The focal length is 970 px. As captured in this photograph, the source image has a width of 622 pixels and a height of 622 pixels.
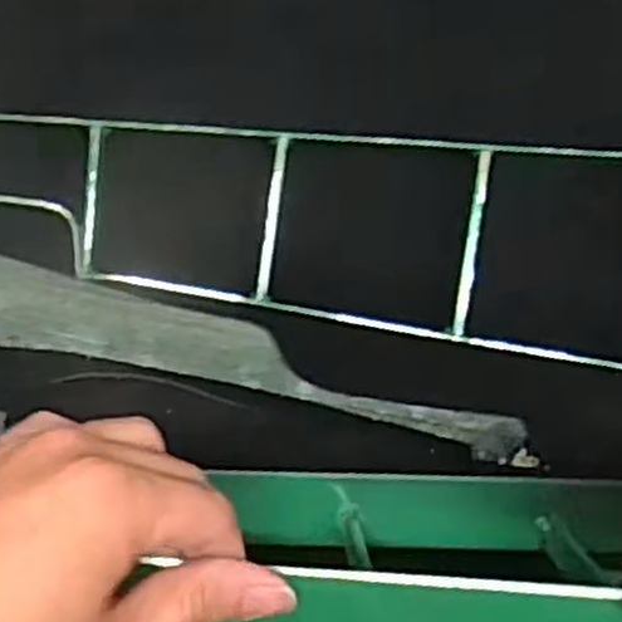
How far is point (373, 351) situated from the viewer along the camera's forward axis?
50.8 cm

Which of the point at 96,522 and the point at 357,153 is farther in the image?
the point at 357,153

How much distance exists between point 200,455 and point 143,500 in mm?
220

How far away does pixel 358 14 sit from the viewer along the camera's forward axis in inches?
19.92

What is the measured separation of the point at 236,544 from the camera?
307mm

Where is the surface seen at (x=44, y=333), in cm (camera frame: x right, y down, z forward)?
(-13.5, 1.2, 48.0)

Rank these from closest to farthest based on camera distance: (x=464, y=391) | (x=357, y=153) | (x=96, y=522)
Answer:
(x=96, y=522) → (x=357, y=153) → (x=464, y=391)

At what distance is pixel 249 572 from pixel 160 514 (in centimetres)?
4.2

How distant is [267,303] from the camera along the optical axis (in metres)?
0.46

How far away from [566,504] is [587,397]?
113 millimetres

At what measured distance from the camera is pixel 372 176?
1.534 feet

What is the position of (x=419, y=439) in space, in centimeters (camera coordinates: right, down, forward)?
(5.6, 6.8, 51.5)

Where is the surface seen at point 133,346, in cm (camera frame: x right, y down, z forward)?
(-9.1, 1.8, 48.8)

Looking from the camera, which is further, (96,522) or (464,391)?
(464,391)

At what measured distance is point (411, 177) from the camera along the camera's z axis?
46.8cm

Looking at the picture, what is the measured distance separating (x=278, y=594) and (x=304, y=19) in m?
0.30

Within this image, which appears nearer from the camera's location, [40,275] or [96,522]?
[96,522]

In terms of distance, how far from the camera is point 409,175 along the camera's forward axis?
46.8 centimetres

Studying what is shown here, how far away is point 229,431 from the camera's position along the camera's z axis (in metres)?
0.49

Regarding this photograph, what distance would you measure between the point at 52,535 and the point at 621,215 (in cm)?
36.4

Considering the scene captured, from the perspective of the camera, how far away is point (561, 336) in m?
0.53

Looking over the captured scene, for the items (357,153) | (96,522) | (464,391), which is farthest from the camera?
(464,391)
